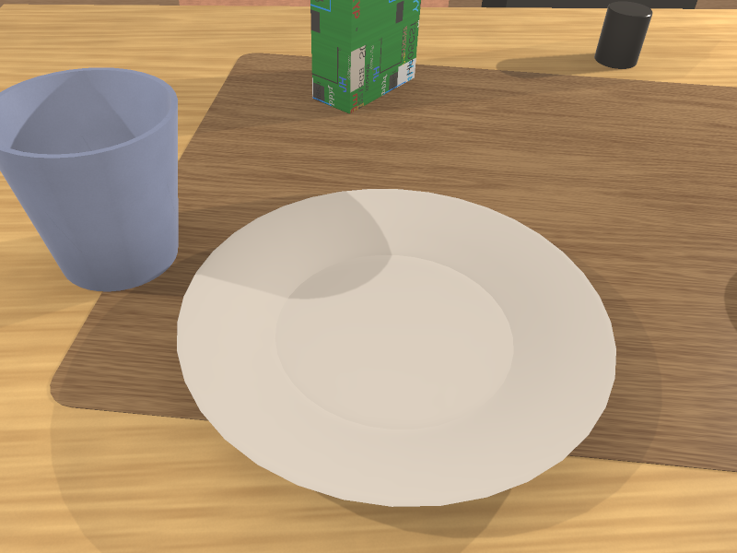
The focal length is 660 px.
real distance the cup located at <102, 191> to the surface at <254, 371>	11 cm
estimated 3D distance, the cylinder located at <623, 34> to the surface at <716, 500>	43 cm
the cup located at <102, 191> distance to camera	30 cm
